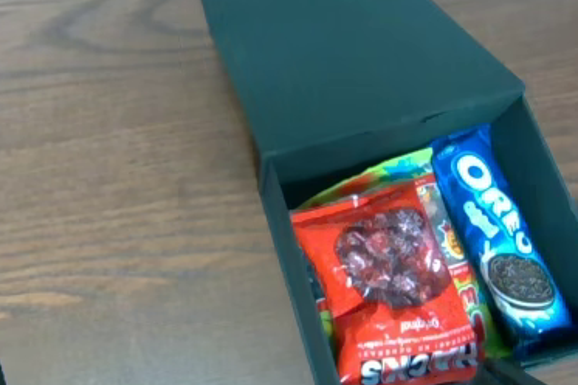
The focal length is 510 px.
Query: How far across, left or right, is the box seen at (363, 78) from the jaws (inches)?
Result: right 4 in
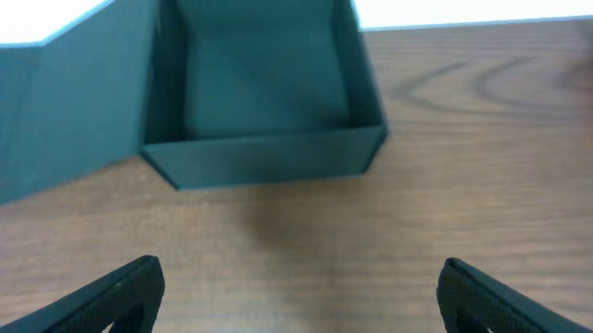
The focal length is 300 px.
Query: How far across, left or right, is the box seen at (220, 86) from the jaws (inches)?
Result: left 3 in
